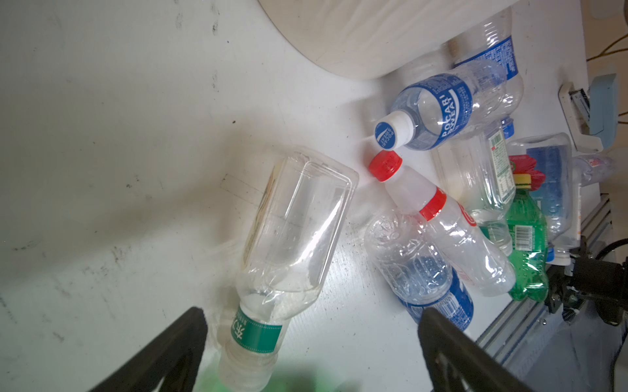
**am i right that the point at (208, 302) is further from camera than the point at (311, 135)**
Nope.

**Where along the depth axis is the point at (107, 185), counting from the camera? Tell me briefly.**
Around 14.4 cm.

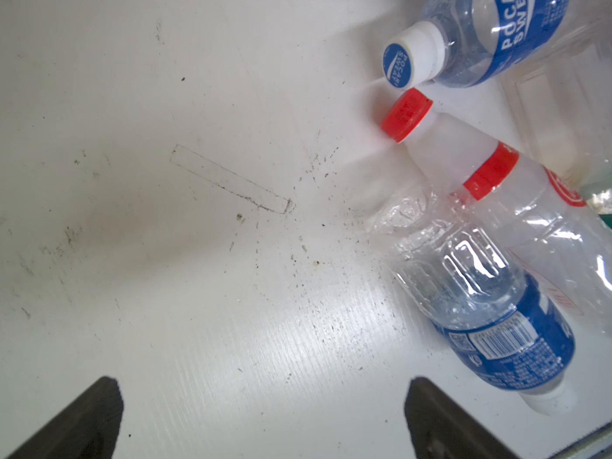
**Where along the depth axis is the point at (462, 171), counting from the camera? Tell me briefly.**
Around 19.5 cm.

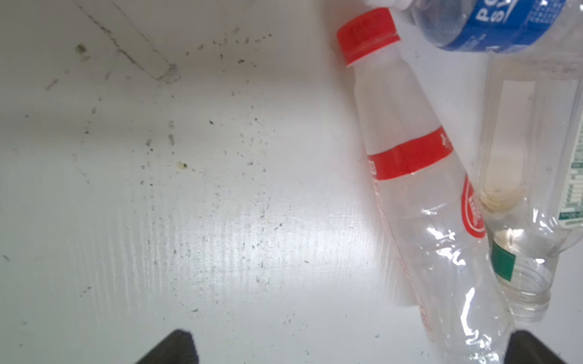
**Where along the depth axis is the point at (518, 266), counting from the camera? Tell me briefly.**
Around 18.2 cm.

